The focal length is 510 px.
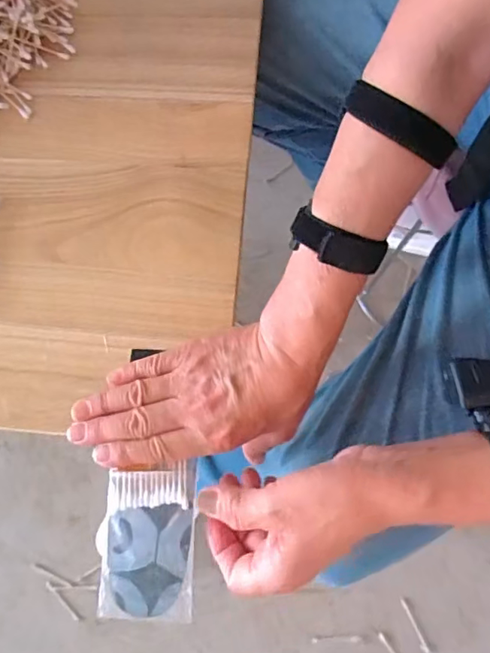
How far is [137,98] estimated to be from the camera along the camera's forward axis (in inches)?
17.28

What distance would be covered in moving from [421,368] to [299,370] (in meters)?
0.115

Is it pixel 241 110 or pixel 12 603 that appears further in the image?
pixel 12 603

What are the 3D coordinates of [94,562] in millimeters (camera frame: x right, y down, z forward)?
(-236, 351, 877)

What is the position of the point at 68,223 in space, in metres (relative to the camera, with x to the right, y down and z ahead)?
(-0.152, -0.094, 0.428)

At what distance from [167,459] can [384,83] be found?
0.944ft

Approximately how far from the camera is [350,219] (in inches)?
11.88

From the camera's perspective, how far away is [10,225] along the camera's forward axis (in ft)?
1.417

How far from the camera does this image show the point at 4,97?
0.447 metres

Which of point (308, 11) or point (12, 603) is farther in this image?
point (12, 603)

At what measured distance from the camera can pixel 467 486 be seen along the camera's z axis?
0.308 metres

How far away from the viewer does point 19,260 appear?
42.6 centimetres

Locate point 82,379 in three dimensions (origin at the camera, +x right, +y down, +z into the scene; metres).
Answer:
(-0.126, 0.034, 0.407)

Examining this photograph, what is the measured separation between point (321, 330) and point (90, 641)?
0.761 meters

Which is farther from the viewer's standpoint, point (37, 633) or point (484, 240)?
point (37, 633)

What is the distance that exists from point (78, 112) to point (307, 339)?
30.2 centimetres

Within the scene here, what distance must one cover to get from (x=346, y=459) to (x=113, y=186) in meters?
0.286

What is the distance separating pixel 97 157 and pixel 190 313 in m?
0.166

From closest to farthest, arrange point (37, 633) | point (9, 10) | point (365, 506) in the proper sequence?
point (365, 506), point (9, 10), point (37, 633)

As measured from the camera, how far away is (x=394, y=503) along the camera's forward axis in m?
0.312

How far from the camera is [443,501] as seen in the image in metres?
0.308

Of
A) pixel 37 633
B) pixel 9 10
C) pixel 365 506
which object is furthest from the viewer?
pixel 37 633

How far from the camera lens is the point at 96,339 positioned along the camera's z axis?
41.3 centimetres
